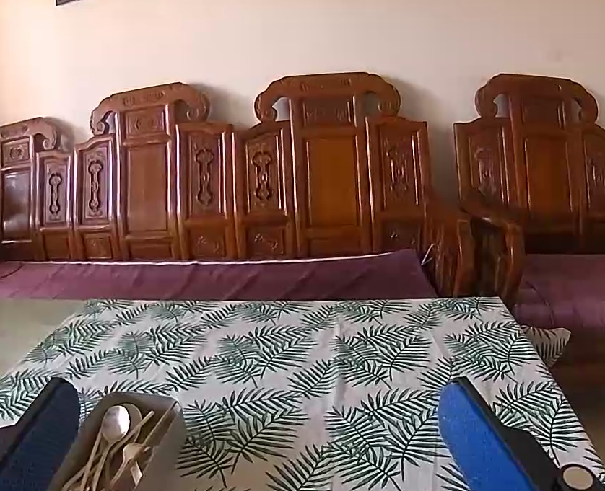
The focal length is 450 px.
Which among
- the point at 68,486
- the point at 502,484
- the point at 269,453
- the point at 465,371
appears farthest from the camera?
the point at 465,371

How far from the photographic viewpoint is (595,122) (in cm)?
138.9

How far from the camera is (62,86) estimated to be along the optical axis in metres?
1.648

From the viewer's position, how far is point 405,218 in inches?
60.07

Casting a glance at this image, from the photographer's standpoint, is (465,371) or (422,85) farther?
(422,85)

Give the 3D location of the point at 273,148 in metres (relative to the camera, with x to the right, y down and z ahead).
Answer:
(-0.102, -0.348, 1.573)

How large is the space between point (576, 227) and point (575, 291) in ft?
1.517

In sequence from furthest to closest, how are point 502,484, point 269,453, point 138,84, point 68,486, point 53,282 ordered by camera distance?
point 138,84
point 53,282
point 269,453
point 68,486
point 502,484

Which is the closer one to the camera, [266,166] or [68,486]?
[68,486]

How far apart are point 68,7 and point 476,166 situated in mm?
1786

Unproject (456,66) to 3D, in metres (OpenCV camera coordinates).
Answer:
(0.574, -0.652, 1.470)

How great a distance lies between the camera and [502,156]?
1467 millimetres

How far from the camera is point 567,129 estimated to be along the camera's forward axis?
1410 millimetres

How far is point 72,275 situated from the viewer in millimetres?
1499

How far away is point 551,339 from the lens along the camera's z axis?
2.966 ft

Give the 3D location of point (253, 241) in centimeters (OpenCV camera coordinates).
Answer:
(-17.5, -1.6, 159.7)

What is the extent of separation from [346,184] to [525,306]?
29.97 inches

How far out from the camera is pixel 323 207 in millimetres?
1559

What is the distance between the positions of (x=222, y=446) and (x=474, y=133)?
136.4 centimetres

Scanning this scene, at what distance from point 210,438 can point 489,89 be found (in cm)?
146.2

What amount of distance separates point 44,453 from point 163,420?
477mm

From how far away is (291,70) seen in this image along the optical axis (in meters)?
1.549

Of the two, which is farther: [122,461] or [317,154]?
[317,154]
